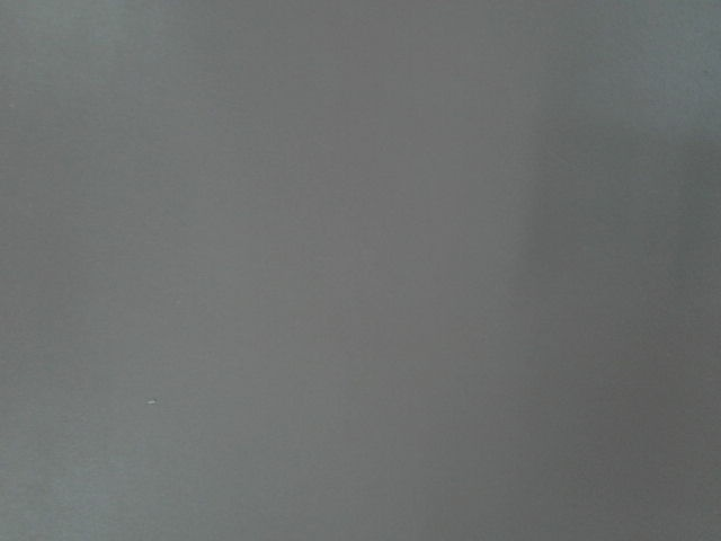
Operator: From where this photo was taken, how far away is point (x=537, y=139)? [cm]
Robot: 34.8 centimeters.
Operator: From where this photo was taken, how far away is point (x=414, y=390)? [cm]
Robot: 34.4 centimeters.
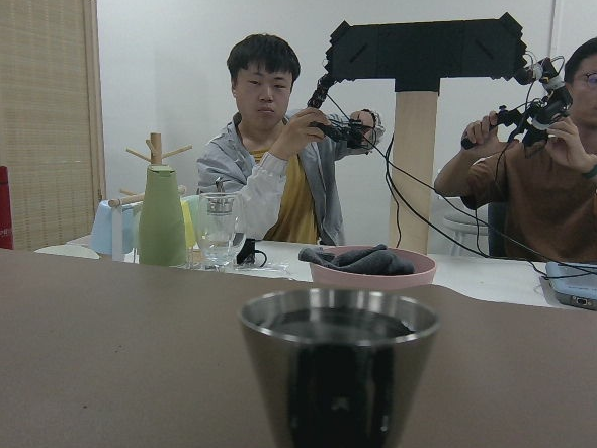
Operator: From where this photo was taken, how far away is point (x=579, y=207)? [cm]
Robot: 134.8 centimeters.
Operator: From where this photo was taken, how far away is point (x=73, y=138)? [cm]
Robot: 179.0 centimeters.
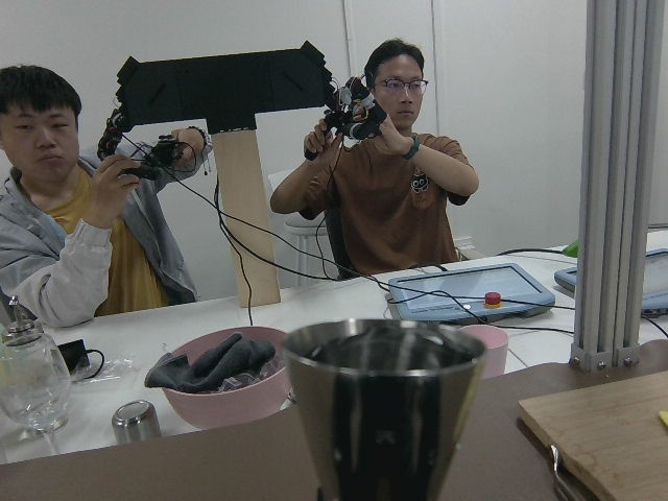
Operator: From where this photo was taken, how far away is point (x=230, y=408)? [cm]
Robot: 59.4 centimeters.
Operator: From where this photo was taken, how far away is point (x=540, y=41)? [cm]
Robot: 242.5 centimeters.
